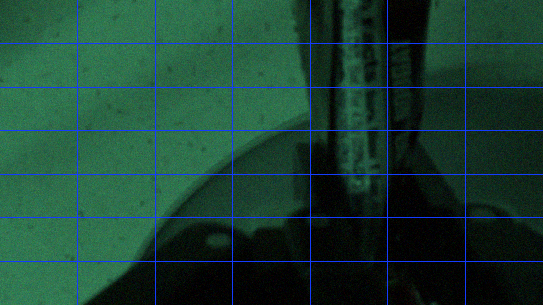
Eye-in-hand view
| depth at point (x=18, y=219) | 27.1 centimeters |
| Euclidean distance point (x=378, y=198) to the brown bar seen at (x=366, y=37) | 3.3 centimeters |
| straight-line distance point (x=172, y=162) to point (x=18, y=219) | 6.7 centimeters |
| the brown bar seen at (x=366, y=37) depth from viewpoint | 13.4 centimeters |
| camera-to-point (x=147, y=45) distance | 24.6 centimeters |
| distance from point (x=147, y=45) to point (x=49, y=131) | 5.1 centimeters |
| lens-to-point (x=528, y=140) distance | 25.1 centimeters |
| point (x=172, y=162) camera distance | 26.1 centimeters |
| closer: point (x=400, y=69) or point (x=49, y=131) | point (x=400, y=69) |
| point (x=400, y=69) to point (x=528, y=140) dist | 13.0 centimeters |
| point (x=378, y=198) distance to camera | 14.3 centimeters |
